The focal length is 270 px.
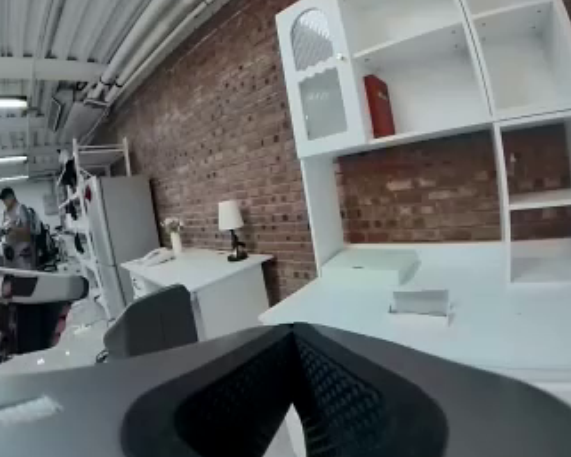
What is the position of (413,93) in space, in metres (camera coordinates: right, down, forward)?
(0.515, -0.534, 0.921)

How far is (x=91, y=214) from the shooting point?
2.324 meters

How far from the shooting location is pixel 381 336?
0.645 m

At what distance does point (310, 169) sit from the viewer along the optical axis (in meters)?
1.088

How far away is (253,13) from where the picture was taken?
54.71 inches

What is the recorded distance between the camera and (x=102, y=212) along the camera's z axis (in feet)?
7.166

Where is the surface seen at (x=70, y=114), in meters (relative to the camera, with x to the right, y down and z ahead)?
(-2.902, -1.427, 2.846)

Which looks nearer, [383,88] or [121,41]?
[383,88]

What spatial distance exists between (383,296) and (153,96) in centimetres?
265.9

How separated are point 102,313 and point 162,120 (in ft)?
8.105

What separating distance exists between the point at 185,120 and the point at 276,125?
3.256 ft

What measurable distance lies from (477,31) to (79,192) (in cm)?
328.6

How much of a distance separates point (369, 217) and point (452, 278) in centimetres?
50.3

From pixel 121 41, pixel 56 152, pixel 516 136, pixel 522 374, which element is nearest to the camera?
pixel 522 374

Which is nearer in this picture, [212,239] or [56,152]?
[212,239]

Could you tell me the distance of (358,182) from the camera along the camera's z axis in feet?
4.096

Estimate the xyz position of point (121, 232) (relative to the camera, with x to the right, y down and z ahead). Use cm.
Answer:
(-152.6, 6.1, 231.6)

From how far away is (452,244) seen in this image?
97.0cm

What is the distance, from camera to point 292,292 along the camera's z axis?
5.530ft

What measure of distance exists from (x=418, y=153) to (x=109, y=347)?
1.534m

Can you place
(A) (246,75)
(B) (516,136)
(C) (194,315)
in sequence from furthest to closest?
1. (A) (246,75)
2. (C) (194,315)
3. (B) (516,136)

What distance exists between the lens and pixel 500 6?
1.976 ft

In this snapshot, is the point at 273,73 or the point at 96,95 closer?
the point at 273,73
